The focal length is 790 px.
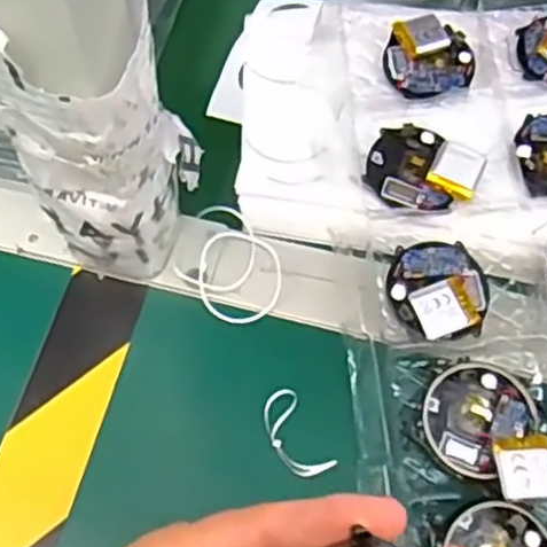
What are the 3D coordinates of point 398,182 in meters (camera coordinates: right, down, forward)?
(0.057, -0.041, 0.361)

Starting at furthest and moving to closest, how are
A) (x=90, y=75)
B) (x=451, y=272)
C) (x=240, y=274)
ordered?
(x=240, y=274) > (x=451, y=272) > (x=90, y=75)

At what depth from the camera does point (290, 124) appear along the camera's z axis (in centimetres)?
38.2

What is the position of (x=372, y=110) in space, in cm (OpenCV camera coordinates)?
(4.7, -7.7, 37.4)

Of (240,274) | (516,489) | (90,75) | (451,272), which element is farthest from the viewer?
(240,274)

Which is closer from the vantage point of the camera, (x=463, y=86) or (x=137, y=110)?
(x=137, y=110)

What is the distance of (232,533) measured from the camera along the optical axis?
231mm

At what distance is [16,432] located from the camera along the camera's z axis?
34.4 centimetres

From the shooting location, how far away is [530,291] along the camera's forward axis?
1.145ft

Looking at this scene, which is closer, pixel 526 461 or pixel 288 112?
pixel 526 461

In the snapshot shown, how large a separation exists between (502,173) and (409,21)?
88 millimetres

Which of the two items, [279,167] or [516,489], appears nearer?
[516,489]

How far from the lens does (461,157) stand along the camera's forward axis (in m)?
0.36

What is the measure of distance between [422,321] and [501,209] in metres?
0.07

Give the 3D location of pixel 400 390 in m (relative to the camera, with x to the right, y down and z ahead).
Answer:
(0.053, 0.048, 0.337)

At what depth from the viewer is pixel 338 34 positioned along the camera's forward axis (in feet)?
1.28

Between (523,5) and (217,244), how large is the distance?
19.9 cm

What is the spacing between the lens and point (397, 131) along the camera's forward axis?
0.37 metres

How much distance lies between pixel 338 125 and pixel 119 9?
0.14 meters

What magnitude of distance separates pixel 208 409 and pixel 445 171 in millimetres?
233

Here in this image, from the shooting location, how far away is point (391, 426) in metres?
0.32

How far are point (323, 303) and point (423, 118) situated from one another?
0.326ft

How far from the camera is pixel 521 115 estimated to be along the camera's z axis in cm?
37.2
